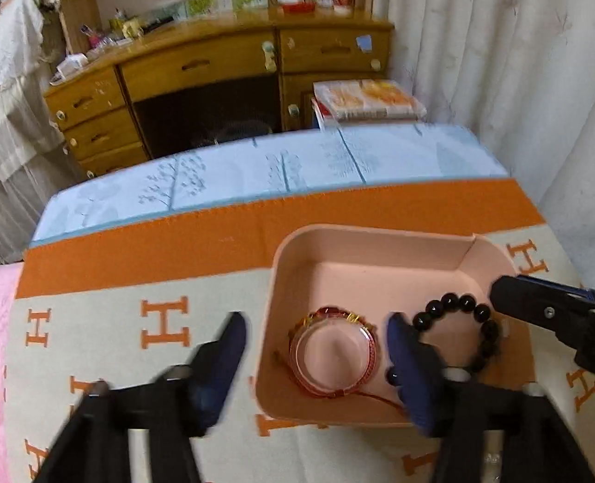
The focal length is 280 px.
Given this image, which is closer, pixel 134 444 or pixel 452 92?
pixel 134 444

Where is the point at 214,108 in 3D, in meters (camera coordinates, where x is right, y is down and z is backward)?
(-0.296, -0.466, -0.890)

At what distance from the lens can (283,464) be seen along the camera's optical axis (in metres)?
0.14

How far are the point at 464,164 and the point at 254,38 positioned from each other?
2.216 feet

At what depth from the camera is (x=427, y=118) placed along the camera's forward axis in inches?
27.65

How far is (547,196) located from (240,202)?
0.44m

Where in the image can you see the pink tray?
(374, 243)

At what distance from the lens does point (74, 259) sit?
0.805ft

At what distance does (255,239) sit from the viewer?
250mm

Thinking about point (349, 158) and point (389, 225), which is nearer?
point (389, 225)

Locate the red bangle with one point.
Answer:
(333, 352)

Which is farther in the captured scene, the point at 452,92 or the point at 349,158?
the point at 452,92

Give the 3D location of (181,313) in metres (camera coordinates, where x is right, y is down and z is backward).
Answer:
(-0.094, 0.057, -0.210)

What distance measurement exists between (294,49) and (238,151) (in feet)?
1.88

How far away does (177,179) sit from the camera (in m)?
0.31

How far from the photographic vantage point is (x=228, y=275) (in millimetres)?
229

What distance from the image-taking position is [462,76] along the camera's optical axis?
18.76 inches

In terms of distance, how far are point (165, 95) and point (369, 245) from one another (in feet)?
3.08

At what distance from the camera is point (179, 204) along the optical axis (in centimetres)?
28.3
